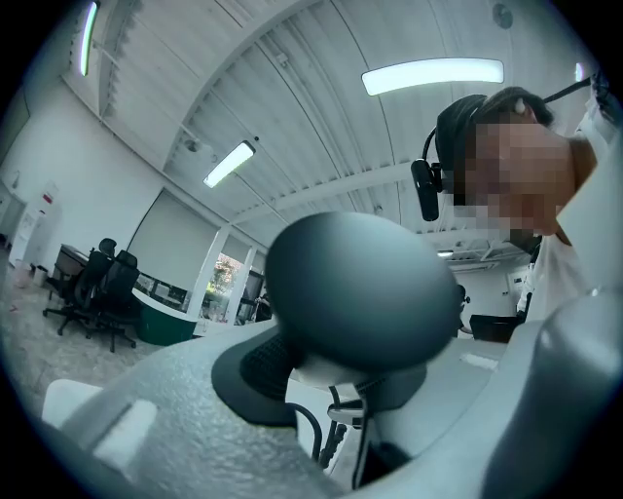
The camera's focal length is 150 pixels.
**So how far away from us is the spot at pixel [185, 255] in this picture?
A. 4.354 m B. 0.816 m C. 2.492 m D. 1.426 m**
C. 2.492 m

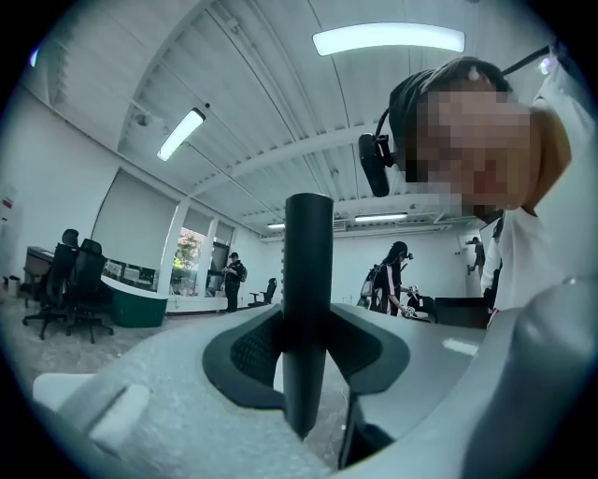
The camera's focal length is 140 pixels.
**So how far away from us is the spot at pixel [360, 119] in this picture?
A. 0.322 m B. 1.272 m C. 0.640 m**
B. 1.272 m

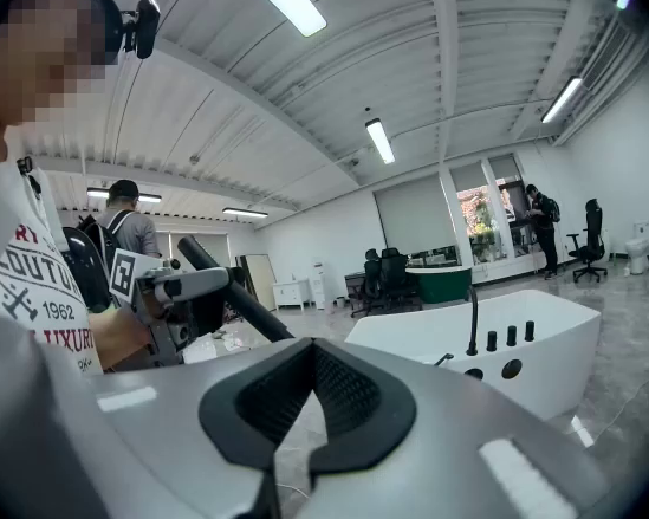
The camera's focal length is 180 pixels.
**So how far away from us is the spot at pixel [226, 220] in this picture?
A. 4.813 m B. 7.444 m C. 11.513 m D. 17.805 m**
A. 4.813 m

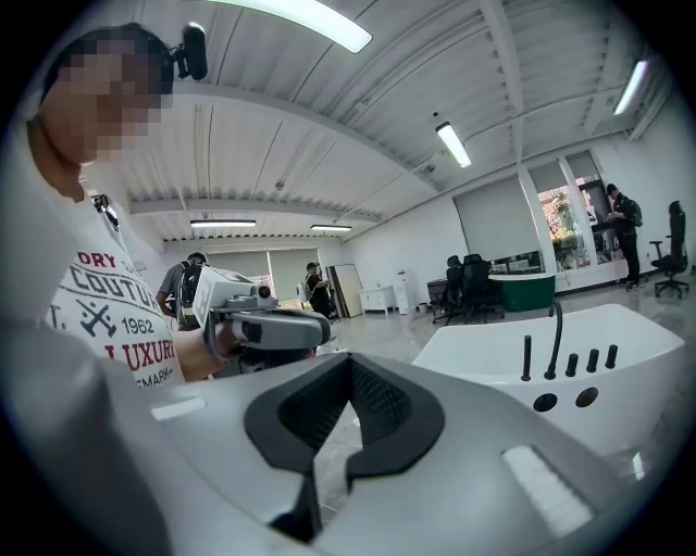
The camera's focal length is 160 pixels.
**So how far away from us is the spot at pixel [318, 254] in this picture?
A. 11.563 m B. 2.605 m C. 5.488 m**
C. 5.488 m

